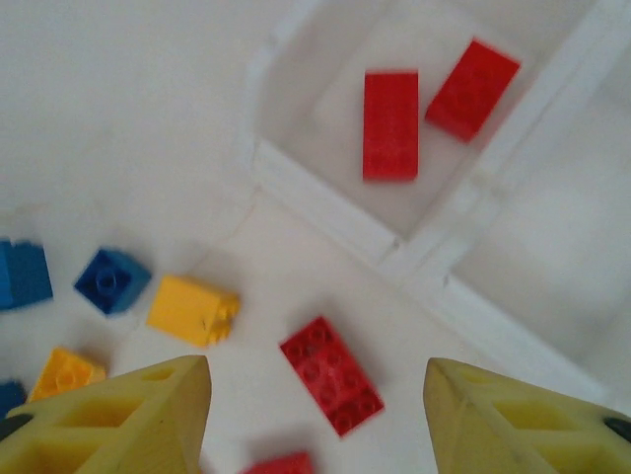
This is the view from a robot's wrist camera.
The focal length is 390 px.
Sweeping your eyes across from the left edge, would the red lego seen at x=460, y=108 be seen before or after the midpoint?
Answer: after
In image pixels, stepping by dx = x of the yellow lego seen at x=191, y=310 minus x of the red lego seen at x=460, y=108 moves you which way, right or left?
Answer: left
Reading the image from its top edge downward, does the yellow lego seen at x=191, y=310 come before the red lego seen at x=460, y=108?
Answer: no
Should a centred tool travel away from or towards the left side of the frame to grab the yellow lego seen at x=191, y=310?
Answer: towards
